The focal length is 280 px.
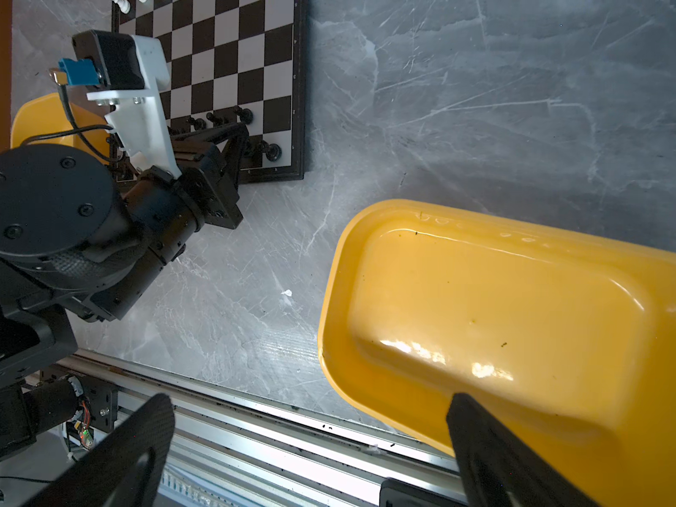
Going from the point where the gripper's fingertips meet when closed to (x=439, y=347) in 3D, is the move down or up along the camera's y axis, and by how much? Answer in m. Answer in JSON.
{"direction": "down", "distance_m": 0.035}

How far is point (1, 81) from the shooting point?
52.6 centimetres

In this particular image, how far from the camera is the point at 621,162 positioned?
0.802ft

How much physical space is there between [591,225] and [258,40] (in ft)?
1.20

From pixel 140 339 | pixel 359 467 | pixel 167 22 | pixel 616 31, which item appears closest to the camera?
pixel 616 31

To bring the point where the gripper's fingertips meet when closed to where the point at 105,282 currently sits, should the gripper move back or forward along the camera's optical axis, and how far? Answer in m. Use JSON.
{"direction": "forward", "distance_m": 0.052}

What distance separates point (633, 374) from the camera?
24.0 centimetres

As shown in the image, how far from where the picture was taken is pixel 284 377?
334 mm

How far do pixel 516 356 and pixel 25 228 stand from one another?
13.39 inches

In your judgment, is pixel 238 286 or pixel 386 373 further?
pixel 238 286

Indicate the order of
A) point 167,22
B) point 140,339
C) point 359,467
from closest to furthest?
point 359,467 → point 167,22 → point 140,339

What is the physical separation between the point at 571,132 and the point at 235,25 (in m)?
0.36

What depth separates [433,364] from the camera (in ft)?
0.93

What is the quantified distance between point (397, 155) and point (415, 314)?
0.487ft

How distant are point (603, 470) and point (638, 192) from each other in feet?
0.64

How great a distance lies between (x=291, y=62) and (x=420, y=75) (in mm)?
136

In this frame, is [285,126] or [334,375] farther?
[285,126]

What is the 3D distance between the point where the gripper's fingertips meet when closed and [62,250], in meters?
0.12

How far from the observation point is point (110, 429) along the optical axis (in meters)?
0.42

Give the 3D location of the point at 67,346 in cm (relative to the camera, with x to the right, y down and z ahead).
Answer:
(-17.7, 5.7, 17.0)

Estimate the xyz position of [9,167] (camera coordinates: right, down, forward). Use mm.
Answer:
(-154, -38, 117)

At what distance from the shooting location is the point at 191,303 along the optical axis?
373 millimetres

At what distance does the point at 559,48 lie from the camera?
9.97 inches

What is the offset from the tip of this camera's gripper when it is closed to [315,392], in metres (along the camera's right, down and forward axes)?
(-0.016, 0.099, 0.229)

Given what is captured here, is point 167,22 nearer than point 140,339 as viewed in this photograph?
Yes

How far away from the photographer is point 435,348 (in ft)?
0.93

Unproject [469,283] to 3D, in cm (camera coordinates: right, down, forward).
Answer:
(11.7, 2.5, 27.2)
